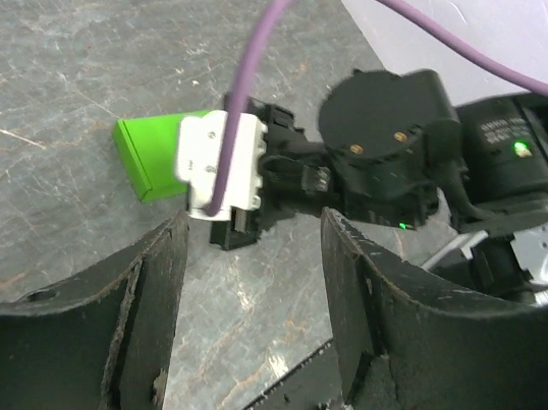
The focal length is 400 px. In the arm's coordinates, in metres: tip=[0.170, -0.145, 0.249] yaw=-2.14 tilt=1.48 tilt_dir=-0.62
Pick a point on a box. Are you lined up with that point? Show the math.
Box: pixel (156, 156)
Going straight down, the gripper lands at: (100, 337)
Error right in the image ≈ 0.012 m
Error up in the image ≈ 0.167 m
Image right, in the arm's axes = (cos(yaw), sin(yaw)) = (cos(-2.14), sin(-2.14)) = (-0.539, -0.842)
Image up, in the arm's axes = (-sin(yaw), cos(yaw)) = (0.842, -0.539)
Move = error right × image right + error up × image up = 0.012 × (-0.539, -0.842) + 0.167 × (0.842, -0.539) = (0.134, -0.100) m
Target = tip + move = (0.170, -0.145) + (0.134, -0.100) = (0.304, -0.245) m
Distance to move = √(0.134² + (-0.100)²) = 0.167 m
Lined up (within 0.02 m)? 0.167 ≥ 0.02, so no
